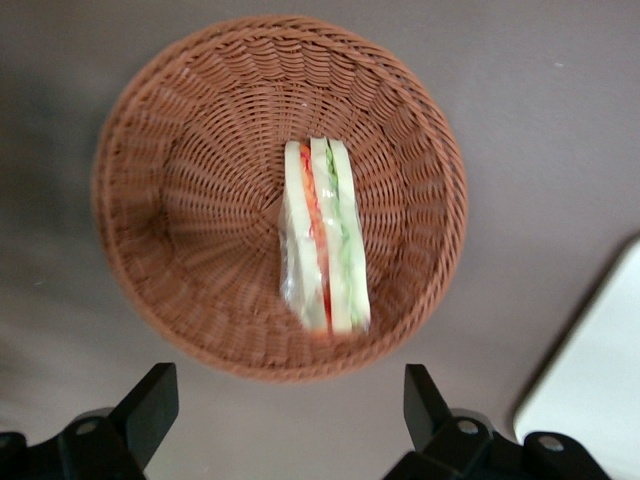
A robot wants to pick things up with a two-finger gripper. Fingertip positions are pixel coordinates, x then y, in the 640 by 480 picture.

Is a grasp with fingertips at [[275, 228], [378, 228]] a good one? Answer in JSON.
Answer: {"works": true}

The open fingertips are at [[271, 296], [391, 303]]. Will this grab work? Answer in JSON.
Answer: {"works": true}

